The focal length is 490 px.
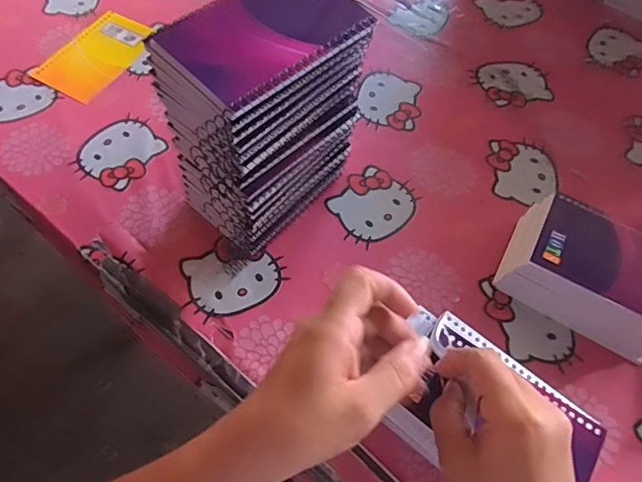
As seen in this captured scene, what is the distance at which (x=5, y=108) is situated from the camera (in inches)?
20.04

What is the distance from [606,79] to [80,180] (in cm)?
60.7

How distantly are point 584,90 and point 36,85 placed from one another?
0.628 m

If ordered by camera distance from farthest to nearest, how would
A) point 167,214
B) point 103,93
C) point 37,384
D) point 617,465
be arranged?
point 37,384
point 103,93
point 167,214
point 617,465

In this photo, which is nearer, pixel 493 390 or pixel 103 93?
pixel 493 390

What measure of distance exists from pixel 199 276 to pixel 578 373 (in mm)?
334

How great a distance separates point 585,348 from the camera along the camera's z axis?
0.432m

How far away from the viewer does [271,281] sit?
438 mm

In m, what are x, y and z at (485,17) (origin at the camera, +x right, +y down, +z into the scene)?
(0.212, -0.289, 0.635)

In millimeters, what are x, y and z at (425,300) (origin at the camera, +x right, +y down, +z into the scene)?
(93, 53, 441)

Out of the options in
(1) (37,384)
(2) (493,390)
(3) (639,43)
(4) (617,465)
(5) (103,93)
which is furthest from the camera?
(1) (37,384)

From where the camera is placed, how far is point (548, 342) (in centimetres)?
43.3

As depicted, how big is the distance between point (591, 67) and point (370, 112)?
29.2 centimetres

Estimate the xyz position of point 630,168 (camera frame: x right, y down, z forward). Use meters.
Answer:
(0.334, -0.078, 0.536)

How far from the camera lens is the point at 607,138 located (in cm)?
55.3

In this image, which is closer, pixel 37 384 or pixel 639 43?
pixel 639 43

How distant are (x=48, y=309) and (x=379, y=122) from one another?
44.04 inches

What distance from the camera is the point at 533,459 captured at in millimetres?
250

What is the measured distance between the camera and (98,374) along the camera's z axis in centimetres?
125.8

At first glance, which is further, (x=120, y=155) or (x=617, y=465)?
(x=120, y=155)

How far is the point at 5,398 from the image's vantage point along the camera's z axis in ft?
3.995

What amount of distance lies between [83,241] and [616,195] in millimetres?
529

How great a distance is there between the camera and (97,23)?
1.919 ft
